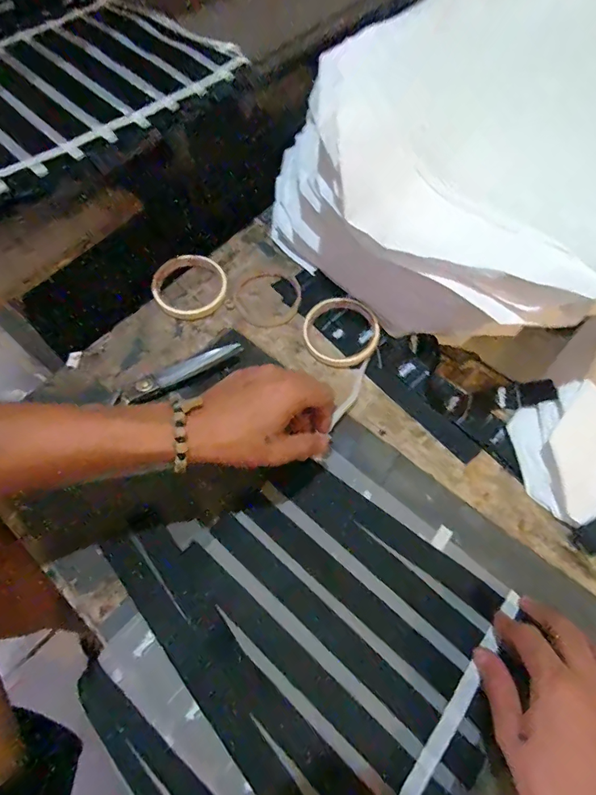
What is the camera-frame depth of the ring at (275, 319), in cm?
52.8
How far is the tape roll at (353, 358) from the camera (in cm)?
49.9
